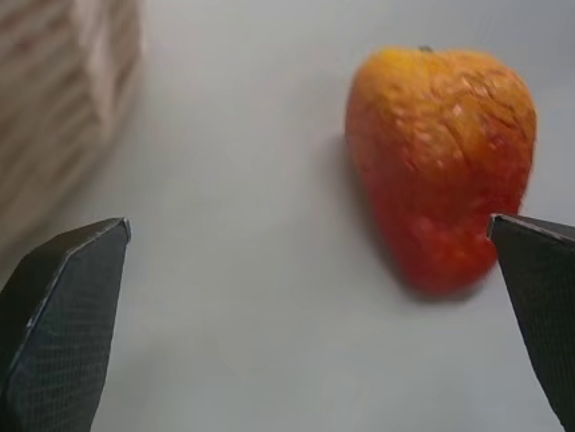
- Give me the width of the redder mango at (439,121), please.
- roughly 4.9 centimeters
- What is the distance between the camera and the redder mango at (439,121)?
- The camera is 14.2 centimeters from the redder mango at (439,121).
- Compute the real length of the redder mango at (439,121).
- It's about 7.1 centimeters long.
